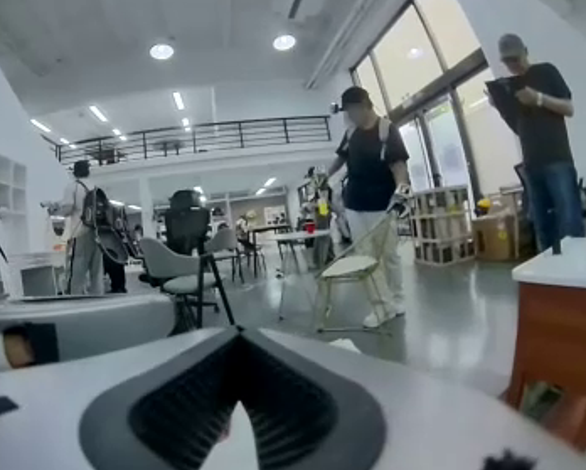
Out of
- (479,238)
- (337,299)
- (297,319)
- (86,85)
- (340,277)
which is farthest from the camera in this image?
(86,85)

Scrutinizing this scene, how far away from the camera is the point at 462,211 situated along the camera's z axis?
111.95 inches

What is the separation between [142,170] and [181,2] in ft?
13.10

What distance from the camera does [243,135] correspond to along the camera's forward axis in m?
6.15

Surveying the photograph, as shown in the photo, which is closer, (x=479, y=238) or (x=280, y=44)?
(x=479, y=238)

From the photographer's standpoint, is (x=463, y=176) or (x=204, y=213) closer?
(x=204, y=213)

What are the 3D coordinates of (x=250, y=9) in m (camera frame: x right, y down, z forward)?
(-0.764, -5.018, 4.337)

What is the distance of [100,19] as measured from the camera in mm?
3339

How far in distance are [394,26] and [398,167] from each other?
469.0cm

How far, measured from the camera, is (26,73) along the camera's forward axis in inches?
142.81

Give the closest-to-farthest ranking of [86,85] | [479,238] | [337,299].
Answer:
[337,299]
[479,238]
[86,85]

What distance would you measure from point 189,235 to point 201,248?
20.6cm

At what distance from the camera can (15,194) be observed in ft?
6.15

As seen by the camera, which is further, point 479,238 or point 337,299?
point 479,238

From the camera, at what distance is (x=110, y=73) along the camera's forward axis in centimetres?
468.8

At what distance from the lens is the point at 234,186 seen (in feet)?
20.62

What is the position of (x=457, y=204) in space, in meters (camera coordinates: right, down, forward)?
(1.954, -0.315, 2.834)

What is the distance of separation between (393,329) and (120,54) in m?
7.80

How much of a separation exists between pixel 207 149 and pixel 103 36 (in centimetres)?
391.4

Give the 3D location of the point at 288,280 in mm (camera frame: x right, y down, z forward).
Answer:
(-48, 587, 3296)

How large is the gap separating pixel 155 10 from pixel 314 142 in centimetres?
495.7

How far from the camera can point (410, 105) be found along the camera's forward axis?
4329 mm

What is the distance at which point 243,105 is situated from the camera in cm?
619.1
